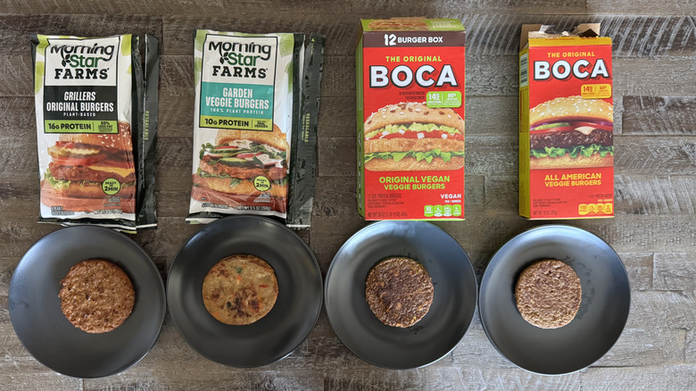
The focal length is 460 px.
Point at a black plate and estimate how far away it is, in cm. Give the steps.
Pixel: (57, 328)
Opposite edges: (18, 267), (153, 342)
Apparent size = √((153 − 18)² + (342 − 267)²) = 154 px
Physical size ≈ 19.5 cm
Distance from the camera = focal length × physical size / apparent size = 460 × 19.5 / 154 = 58.2 cm
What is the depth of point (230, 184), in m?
0.57
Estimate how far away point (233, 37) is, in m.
0.57
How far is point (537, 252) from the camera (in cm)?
58.9
